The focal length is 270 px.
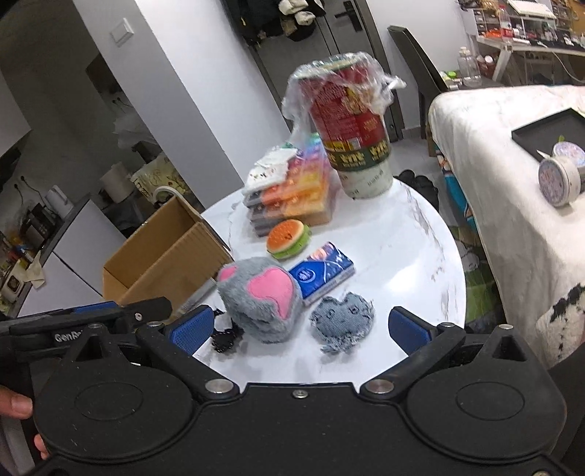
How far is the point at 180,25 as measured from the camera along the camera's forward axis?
0.767m

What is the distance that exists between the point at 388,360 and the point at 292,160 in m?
0.344

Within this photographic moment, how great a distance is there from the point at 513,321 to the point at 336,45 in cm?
168.5

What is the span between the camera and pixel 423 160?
60.69 inches

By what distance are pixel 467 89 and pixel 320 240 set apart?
138.6 centimetres

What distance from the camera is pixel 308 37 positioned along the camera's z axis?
4.259ft

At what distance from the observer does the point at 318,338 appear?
0.929 ft

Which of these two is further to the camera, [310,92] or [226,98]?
[226,98]

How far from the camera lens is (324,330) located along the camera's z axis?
0.270 m

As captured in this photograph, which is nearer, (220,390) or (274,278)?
(220,390)

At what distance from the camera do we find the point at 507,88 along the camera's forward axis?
0.916 metres

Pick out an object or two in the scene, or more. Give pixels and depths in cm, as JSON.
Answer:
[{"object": "blue tissue pack", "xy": [323, 272], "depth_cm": 31.4}, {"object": "grey fluffy toy", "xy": [261, 305], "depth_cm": 25.7}]

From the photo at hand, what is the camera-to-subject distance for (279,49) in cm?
141.1

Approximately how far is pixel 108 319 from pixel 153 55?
3.212ft

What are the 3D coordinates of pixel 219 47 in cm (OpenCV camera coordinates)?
(-39.9, -96.9, 106.6)

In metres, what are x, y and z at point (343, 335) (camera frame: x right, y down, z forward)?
(0.044, 0.095, 0.264)

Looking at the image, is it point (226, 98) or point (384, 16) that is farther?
point (384, 16)

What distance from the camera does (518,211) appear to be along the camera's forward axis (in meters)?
0.566
